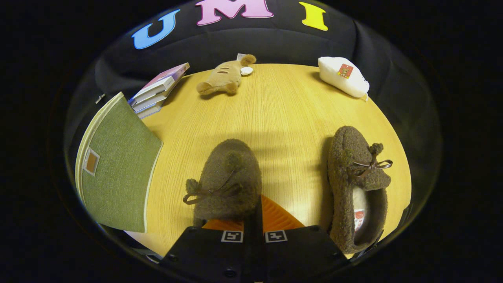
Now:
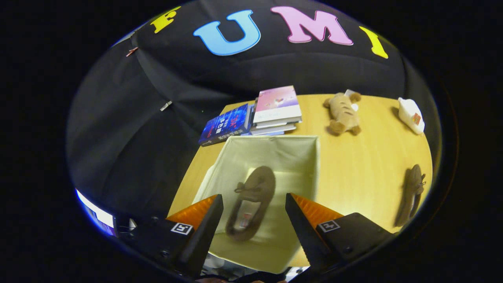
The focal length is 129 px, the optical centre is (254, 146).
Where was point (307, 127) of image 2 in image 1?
[184, 96]
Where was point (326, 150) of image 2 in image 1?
[185, 115]
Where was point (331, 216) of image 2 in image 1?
on the gripper
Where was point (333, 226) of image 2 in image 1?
on the gripper
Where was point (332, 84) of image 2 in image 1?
hidden
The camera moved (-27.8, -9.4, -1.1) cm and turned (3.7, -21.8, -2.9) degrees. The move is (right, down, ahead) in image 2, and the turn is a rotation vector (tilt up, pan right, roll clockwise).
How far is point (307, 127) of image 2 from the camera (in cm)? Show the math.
Match in image 1: (184, 96)
Lens distortion: too large to triangulate
Depth ≈ 45.4 cm
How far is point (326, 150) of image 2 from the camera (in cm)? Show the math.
Match in image 1: (185, 115)
Lens distortion: too large to triangulate
Depth ≈ 36.7 cm
